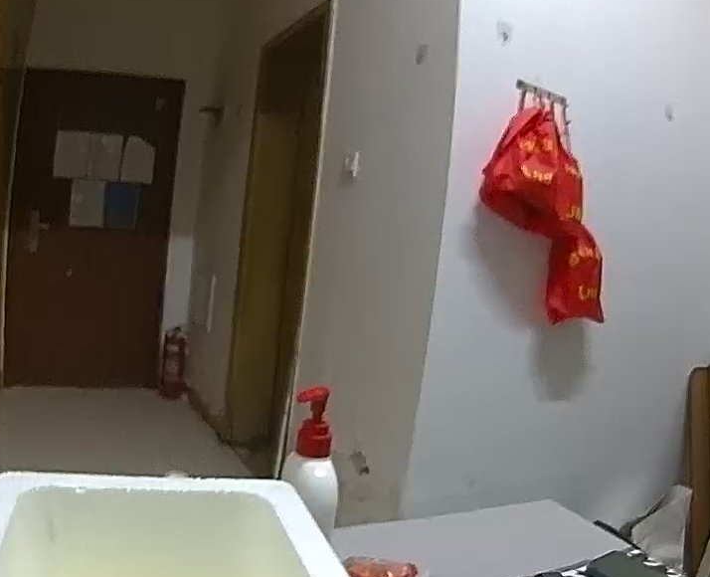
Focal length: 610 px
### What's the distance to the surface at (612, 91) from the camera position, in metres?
Maybe 1.824 m.

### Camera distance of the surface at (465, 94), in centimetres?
155.9 cm.

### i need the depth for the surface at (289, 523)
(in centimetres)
Depth: 30.4 cm.

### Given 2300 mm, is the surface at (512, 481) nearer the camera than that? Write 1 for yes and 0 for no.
1

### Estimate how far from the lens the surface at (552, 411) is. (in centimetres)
Estimated at 183.4 cm.

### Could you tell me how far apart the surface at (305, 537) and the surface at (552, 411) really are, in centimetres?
About 169.3 cm.

